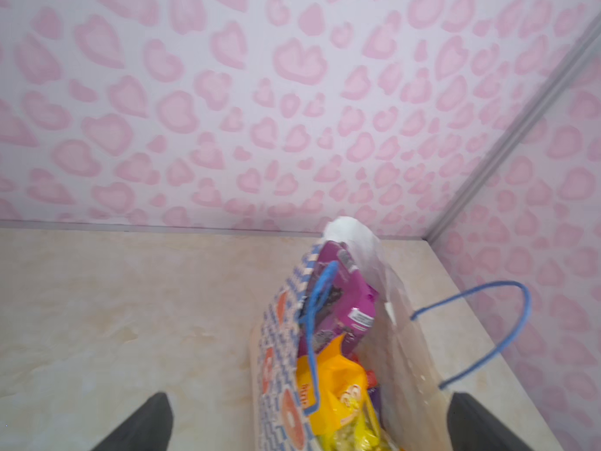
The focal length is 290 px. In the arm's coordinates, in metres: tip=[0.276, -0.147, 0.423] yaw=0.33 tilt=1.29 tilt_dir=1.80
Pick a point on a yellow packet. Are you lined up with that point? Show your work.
Yellow packet: pixel (340, 376)
Where the gripper would land if lowered straight down: below the picture
Offset right in the picture: about 0.092 m
Offset up in the picture: about 0.088 m
Picture right, in the arm's axes = (cos(yaw), sin(yaw)) = (cos(0.33), sin(0.33)) = (0.946, 0.324)
Picture up, in the arm's axes = (-sin(yaw), cos(yaw)) = (-0.324, 0.946)
Move = offset right * picture right + offset up * picture up = 0.092 * (0.946, 0.324) + 0.088 * (-0.324, 0.946) = (0.059, 0.113) m
New position = tip + move = (0.276, -0.147) + (0.059, 0.113) = (0.335, -0.034) m
Length of the move = sqrt(0.059^2 + 0.113^2) = 0.127 m
Lined up (within 0.02 m)? 0.127 >= 0.02, so no
